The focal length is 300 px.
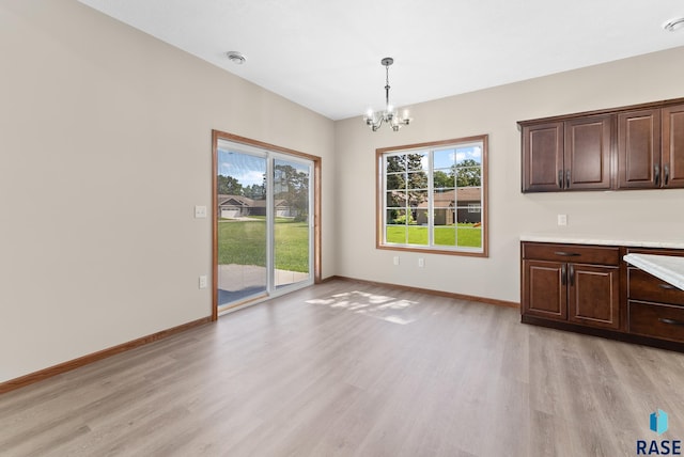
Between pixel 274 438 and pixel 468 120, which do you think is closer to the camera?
pixel 274 438

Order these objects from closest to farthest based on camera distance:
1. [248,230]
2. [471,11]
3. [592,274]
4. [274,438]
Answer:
[274,438]
[471,11]
[592,274]
[248,230]

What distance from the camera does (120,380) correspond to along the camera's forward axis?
2.27 m

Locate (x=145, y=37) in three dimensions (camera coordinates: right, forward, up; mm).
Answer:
(-1862, 2873, 1811)

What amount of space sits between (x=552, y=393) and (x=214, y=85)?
427cm

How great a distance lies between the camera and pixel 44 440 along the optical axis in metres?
1.67

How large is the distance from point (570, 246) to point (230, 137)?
13.0 ft

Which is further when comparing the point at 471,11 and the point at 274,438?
the point at 471,11

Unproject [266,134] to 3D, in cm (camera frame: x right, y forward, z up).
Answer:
(-104, 419, 131)

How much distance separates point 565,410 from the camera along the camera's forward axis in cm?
190

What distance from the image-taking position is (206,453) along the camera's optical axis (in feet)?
5.15

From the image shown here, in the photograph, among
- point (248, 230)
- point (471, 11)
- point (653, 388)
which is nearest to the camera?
point (653, 388)

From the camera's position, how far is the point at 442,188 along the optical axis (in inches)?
181

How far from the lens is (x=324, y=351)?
2.72m

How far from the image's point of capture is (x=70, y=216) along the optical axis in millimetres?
2422

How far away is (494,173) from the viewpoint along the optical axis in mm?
4094

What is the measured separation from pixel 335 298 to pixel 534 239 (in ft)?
8.61

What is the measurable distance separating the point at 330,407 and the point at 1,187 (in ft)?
8.92

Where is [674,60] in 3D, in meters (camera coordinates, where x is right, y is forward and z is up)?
(3.46, 3.15, 1.75)

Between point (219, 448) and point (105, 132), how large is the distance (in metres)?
2.63

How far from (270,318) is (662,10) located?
4.69 m

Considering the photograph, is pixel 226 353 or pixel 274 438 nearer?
pixel 274 438

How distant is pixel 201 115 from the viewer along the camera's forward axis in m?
3.36
